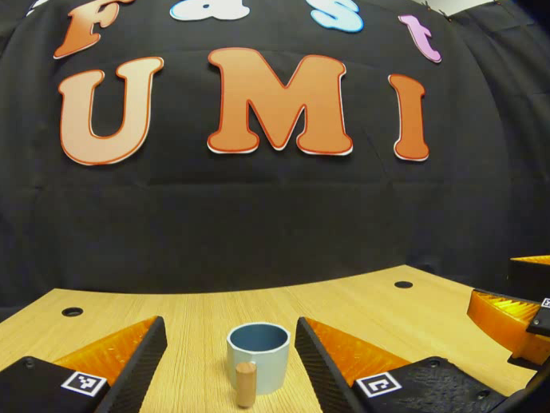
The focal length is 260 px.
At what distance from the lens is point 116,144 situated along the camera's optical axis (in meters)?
0.520

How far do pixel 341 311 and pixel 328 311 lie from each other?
29 mm

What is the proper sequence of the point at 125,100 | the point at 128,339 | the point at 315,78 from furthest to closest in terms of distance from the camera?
the point at 315,78
the point at 125,100
the point at 128,339

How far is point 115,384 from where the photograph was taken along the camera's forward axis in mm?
60

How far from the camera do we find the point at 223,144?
22.86 inches

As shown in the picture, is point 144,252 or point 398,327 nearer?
point 398,327

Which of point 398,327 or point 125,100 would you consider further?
point 125,100

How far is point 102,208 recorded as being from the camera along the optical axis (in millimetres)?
535

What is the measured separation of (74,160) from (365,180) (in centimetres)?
77.9

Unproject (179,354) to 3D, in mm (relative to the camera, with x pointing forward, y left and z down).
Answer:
(343, 149, 287)

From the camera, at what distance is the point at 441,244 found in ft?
2.567

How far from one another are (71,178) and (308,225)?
644 mm

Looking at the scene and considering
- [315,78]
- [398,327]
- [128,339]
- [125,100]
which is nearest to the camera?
[128,339]

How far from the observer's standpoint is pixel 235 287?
0.641m

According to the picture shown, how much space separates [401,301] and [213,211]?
20.83 inches

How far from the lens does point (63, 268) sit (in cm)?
52.2

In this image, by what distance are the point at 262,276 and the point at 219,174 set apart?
12.62 inches

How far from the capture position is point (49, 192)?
0.488 meters

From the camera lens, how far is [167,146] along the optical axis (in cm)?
55.3

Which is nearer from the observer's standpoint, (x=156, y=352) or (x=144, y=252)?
(x=156, y=352)

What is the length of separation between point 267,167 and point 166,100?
1.033ft

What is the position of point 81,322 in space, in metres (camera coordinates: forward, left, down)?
(0.377, 0.401, 0.289)

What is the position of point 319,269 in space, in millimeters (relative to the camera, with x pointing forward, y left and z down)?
(689, -130, 197)
